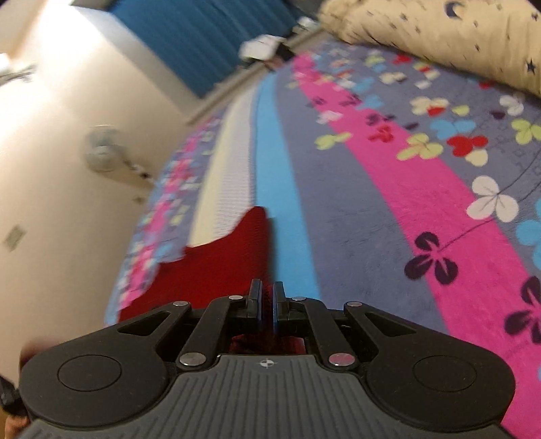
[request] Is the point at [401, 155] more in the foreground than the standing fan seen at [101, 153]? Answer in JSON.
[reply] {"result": true}
